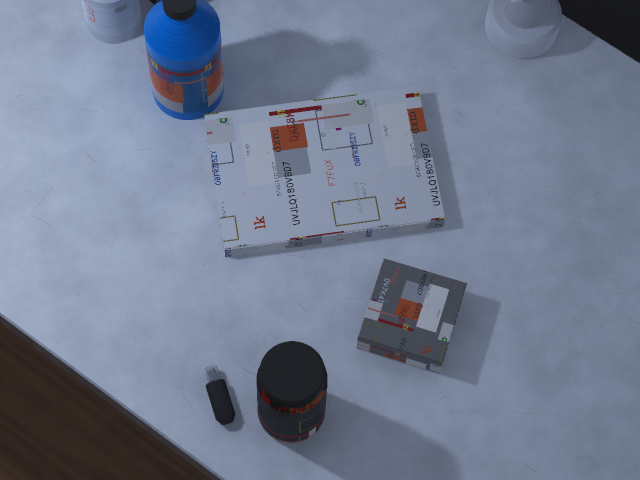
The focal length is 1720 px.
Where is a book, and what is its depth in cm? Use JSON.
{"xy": [323, 171], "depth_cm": 161.6}
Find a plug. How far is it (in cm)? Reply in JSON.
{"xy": [219, 396], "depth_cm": 152.9}
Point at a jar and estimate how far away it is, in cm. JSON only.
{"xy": [291, 391], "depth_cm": 143.0}
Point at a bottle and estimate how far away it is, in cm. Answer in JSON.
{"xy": [184, 57], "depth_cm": 154.5}
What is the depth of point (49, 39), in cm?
168.5
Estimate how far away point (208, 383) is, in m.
1.535
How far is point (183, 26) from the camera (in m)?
1.528
